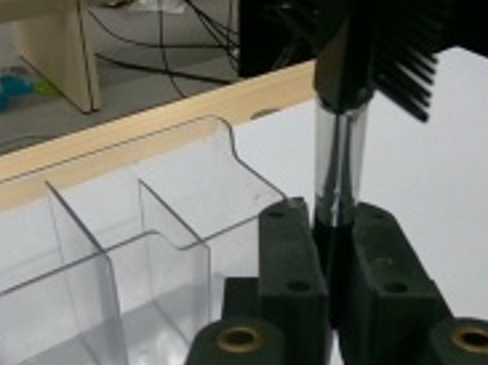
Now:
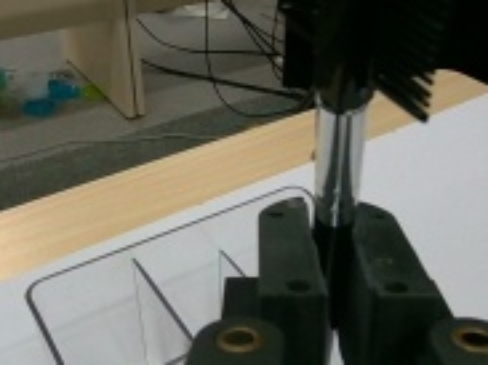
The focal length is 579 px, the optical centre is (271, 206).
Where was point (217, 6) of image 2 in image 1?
[173, 0]
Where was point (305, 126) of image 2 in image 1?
[244, 94]
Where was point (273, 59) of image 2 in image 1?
[230, 52]
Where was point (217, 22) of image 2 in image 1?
[173, 17]
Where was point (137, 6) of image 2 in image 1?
out of view
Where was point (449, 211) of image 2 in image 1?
[381, 162]
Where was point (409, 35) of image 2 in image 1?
on the gripper
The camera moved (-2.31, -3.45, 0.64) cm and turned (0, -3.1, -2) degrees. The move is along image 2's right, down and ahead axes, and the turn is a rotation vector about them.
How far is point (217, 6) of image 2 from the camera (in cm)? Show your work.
In image 1: (173, 0)
Lens distortion: small
With the camera's turn undone = (173, 0) rotated by (0, 3.1, 2) degrees = (212, -1)
Disparity in y = -1 − 6 = -7 px, too small to triangulate
Estimated depth ≈ 245.1 cm
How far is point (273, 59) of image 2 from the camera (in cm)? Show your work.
In image 1: (230, 52)
Lens distortion: small
With the camera's turn undone = (230, 52) rotated by (0, 3.1, 2) degrees = (267, 52)
Disparity in y = 52 − 59 = -7 px, too small to triangulate
Estimated depth ≈ 213.7 cm
